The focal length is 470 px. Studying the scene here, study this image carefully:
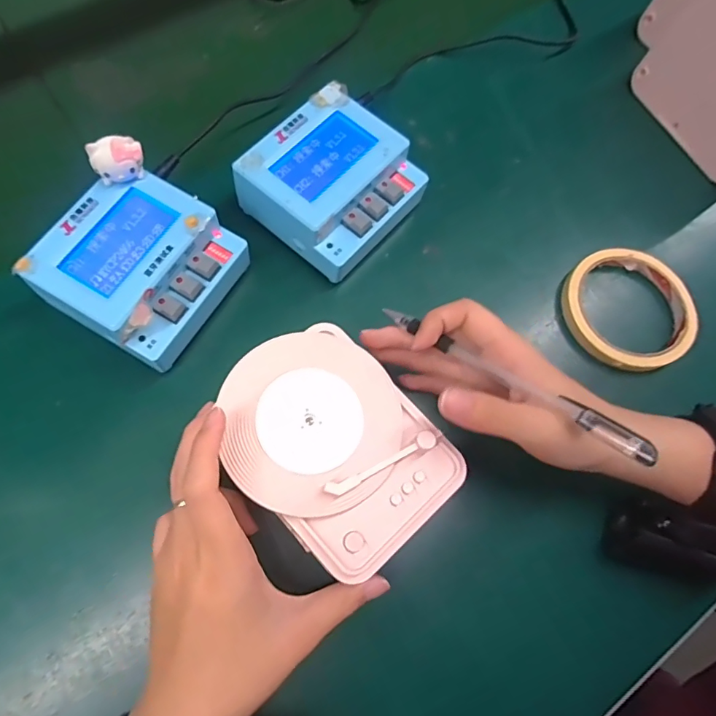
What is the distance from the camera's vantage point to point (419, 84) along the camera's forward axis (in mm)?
420

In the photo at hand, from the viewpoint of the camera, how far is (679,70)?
15.86 inches

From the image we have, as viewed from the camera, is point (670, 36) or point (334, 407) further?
point (670, 36)

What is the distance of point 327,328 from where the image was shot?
11.10 inches

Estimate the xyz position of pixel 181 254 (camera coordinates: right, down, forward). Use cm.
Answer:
(-11.0, -6.4, 29.0)

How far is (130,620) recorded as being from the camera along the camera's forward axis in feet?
0.825

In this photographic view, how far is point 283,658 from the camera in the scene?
21.8 cm

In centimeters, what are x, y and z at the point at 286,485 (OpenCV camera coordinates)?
(-3.9, 6.8, 24.6)

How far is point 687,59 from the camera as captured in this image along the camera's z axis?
397 mm

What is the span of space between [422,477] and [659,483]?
13.3 cm

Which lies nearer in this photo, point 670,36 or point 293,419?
point 293,419

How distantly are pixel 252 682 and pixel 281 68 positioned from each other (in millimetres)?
458

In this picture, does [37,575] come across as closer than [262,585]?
No

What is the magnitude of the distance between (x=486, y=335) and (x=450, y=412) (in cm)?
5.2

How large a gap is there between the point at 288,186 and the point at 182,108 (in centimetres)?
15.8

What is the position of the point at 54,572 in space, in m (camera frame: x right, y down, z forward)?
(-0.176, 0.124, 0.257)

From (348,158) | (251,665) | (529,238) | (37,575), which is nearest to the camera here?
(251,665)

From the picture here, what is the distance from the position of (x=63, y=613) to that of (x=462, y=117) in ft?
1.485

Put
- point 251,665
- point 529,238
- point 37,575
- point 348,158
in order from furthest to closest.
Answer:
point 529,238, point 348,158, point 37,575, point 251,665

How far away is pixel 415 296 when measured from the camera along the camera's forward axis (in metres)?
0.349

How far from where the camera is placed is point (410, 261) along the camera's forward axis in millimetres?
355

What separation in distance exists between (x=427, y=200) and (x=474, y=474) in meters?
0.209

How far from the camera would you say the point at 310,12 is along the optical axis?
454 mm
